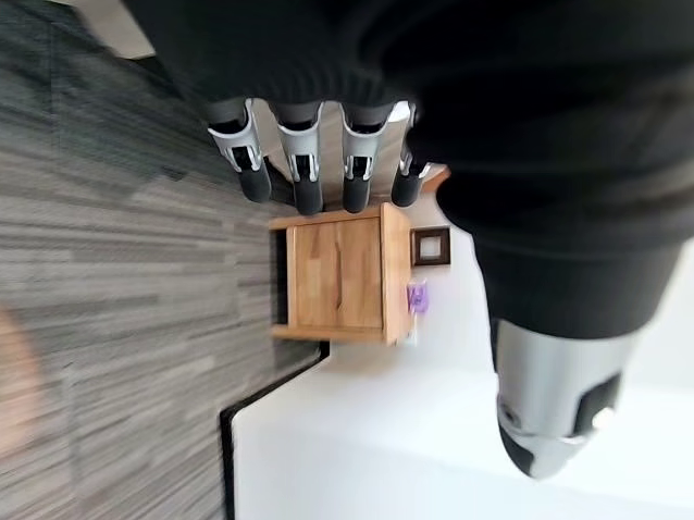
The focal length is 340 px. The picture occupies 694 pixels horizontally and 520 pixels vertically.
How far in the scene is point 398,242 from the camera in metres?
1.123

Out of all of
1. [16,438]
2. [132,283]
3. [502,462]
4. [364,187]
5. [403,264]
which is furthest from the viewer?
[403,264]

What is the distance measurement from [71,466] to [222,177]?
0.721 metres

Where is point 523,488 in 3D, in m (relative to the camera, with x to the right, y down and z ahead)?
(0.328, 0.425, 0.603)

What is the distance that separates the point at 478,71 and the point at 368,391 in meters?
1.079

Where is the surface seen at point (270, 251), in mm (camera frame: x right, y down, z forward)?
(-259, -26, 1162)

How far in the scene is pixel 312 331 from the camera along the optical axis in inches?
41.96

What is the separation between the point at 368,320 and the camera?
0.992 meters

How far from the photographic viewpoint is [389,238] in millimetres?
1026

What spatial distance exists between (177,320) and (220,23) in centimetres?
86.1

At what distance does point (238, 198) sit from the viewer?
1.036m

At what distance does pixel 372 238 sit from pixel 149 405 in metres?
0.685

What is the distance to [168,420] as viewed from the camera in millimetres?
772

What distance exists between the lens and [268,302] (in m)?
1.139

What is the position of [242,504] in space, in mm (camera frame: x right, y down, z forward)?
(-278, 649, 877)

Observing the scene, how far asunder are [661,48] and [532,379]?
0.076 metres

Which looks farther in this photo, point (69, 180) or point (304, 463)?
point (304, 463)

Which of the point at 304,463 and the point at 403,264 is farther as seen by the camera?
the point at 403,264

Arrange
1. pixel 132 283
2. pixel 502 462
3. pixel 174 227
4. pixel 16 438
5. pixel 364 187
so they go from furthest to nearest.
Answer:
pixel 174 227 → pixel 132 283 → pixel 502 462 → pixel 16 438 → pixel 364 187

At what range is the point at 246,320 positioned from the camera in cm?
103.4

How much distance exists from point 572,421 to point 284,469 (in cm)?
90.2

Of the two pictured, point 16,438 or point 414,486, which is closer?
point 16,438

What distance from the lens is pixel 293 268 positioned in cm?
111.5
